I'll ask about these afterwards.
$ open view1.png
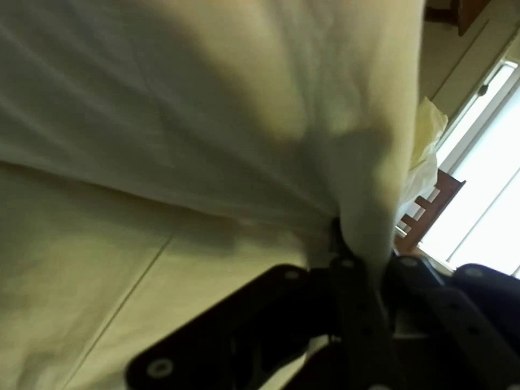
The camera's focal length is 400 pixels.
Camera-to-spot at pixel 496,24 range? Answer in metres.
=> Estimated at 1.76 metres.
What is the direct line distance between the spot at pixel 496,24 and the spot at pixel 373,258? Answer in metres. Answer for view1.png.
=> ~2.09 metres
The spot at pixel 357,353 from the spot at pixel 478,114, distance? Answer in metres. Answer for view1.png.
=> It comes to 2.07 metres.
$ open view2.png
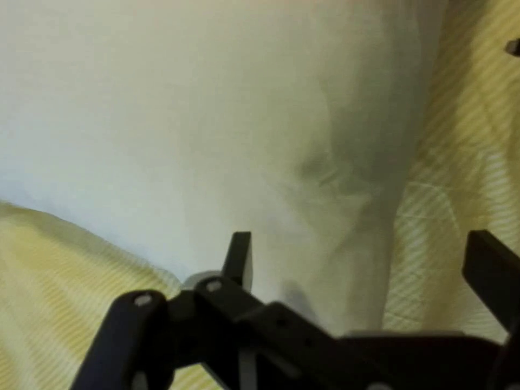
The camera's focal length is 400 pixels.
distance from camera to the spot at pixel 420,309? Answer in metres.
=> Roughly 0.35 metres from the viewpoint.
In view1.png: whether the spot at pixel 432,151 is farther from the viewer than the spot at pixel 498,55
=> no
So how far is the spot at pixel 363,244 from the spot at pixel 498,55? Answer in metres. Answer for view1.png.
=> About 2.03 metres, straight-line.
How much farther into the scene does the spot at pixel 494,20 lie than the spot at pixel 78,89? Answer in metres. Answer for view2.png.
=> Approximately 0.05 metres.
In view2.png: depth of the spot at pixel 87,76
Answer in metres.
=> 0.25 metres from the camera.
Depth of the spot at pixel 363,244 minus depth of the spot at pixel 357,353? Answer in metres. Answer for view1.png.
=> 0.06 metres farther.
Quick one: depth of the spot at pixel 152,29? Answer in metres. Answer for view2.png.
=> The depth is 0.22 metres.
